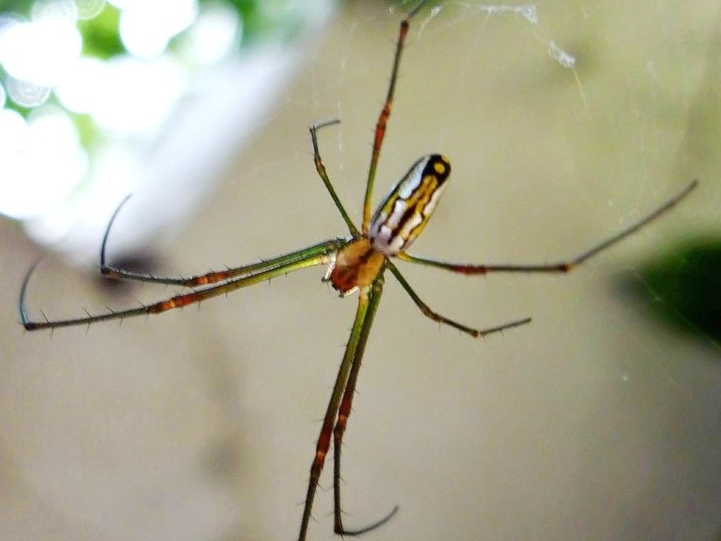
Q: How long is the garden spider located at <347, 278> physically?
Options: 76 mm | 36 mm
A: 36 mm
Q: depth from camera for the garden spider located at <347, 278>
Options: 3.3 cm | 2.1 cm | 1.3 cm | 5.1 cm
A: 5.1 cm
